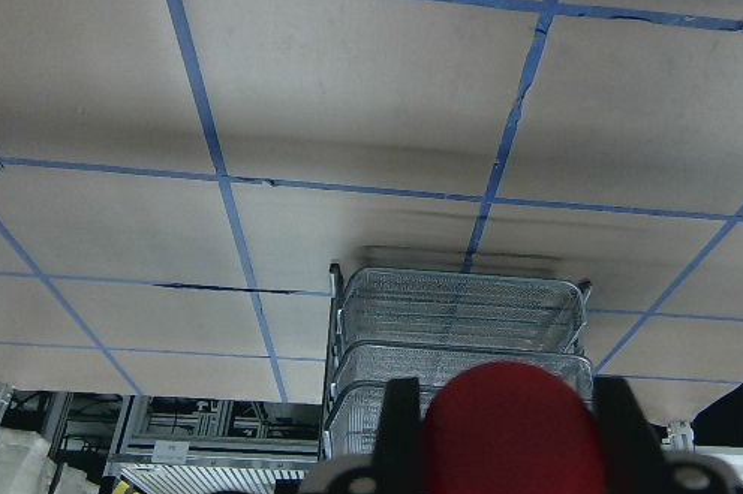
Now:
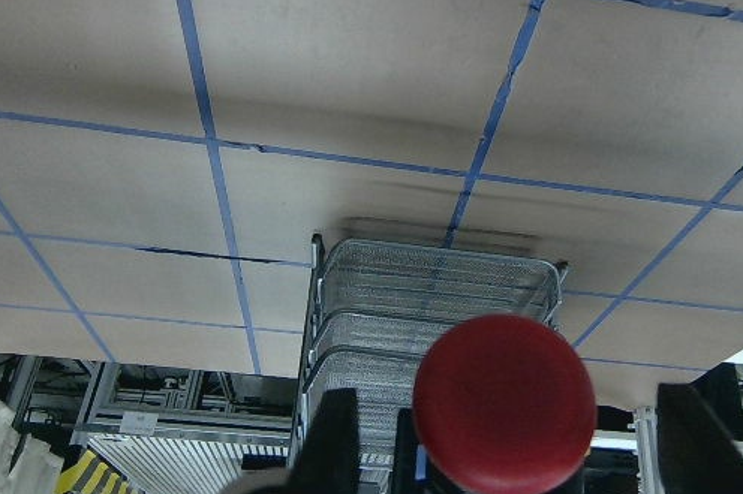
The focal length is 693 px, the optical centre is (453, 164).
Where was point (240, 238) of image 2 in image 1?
[258, 271]
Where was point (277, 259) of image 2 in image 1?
[297, 290]
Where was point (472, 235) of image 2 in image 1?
[491, 259]
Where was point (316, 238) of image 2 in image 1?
[334, 268]
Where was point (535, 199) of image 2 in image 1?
[554, 221]
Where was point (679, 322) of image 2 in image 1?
[709, 336]
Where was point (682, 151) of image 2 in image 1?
[702, 167]
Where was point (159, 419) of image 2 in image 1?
[190, 448]
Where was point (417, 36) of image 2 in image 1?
[422, 65]
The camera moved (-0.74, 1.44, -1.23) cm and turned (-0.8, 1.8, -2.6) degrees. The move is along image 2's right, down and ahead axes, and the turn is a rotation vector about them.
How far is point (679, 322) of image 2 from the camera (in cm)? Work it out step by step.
Match in image 1: (709, 336)
Lens distortion: small
Corrected for the turn = (709, 336) rotated by (0.8, -1.8, 2.6) degrees = (676, 335)
Shift in y = 335 − 322 = 13 px
Pixels from centre = 335 − 164 = 171 px
Depth = (focal length × move down − pixels from centre × move ahead) ÷ shift = (693 × 1.44 − 171 × (-1.23)) ÷ 13 = (997.92 − (-210.33)) ÷ 13 = 1208.25 ÷ 13 = 92.9 cm
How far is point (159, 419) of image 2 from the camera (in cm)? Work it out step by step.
Match in image 1: (190, 448)
Lens distortion: small
Corrected for the turn = (190, 448) rotated by (0.8, -1.8, 2.6) degrees = (154, 428)
Shift in y = 428 − 419 = 9 px, too small to triangulate
Estimated depth ≈ 175.3 cm
